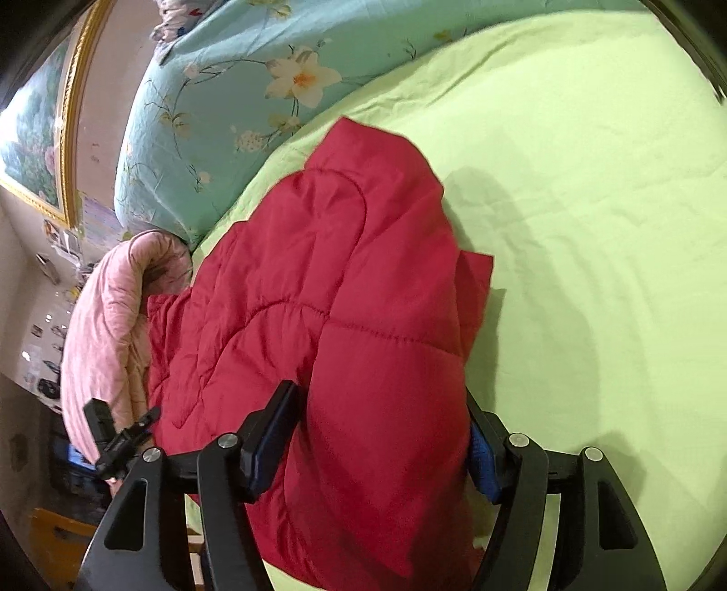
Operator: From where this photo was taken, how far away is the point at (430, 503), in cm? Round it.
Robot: 8 cm
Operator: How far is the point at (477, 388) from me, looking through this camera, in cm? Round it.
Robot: 16 cm
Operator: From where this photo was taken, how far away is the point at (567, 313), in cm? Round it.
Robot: 13 cm
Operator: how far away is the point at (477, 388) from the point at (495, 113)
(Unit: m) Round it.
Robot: 0.24 m
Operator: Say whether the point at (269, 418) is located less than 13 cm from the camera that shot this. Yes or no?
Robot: Yes
